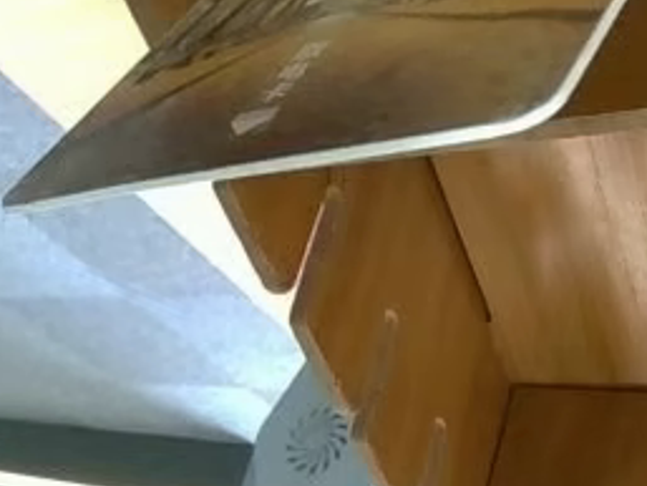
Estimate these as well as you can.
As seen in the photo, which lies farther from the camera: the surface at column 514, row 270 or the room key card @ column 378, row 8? the surface at column 514, row 270
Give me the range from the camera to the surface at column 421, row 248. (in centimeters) 19.4 centimeters
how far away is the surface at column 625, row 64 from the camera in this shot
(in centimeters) 12.2 centimeters
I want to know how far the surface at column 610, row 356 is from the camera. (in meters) 0.204 meters
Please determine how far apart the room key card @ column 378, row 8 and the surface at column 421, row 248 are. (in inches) 4.1 inches
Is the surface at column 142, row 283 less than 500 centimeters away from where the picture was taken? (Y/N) Y
